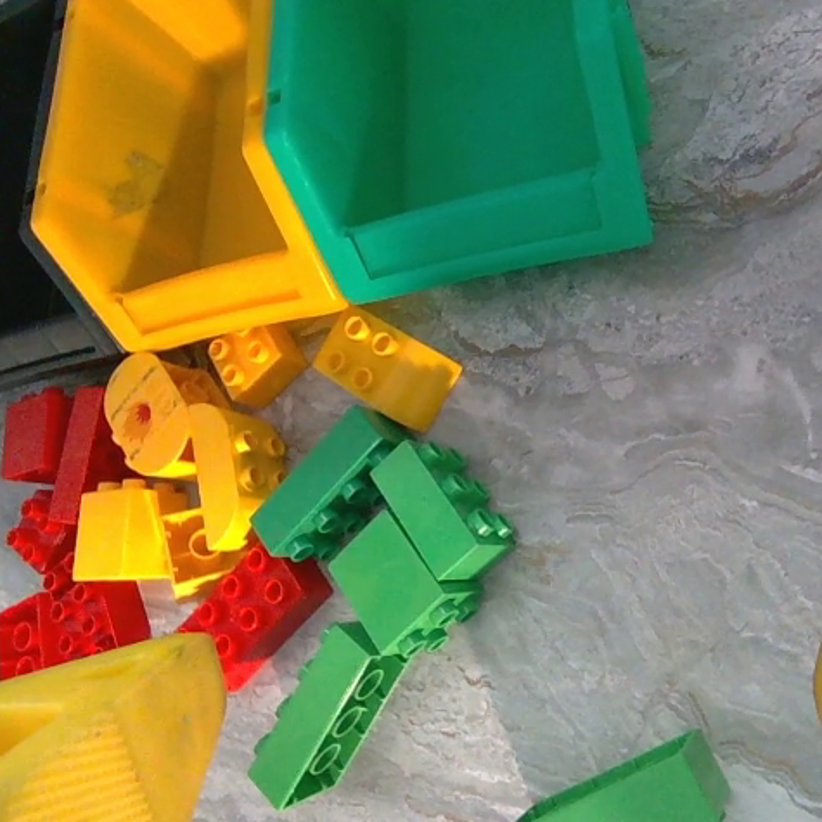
From the image, the width of the green brick at pixel (438, 506) is estimated at 33 mm.
Between the green brick at pixel (438, 506) and the yellow bin at pixel (166, 211), the more distant from the lens is the yellow bin.
In the real scene, the yellow bin at pixel (166, 211) and the green brick at pixel (438, 506) are separated by 218 mm, point to point.
The object referred to as the green brick at pixel (438, 506) is roughly 54 mm long.
